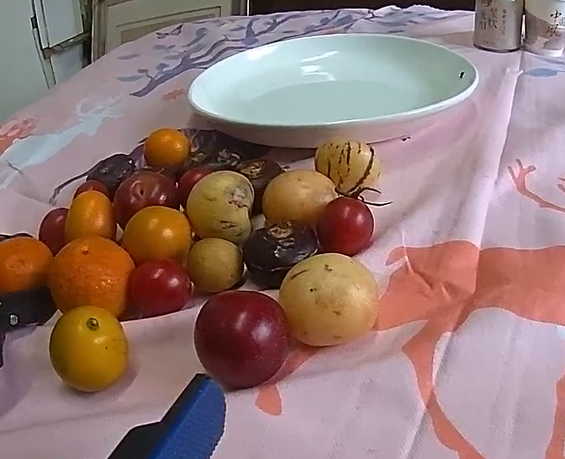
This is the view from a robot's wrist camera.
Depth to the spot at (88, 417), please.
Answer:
Roughly 0.17 metres
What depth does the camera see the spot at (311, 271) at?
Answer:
Roughly 0.19 metres
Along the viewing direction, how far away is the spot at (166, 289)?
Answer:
Roughly 0.22 metres
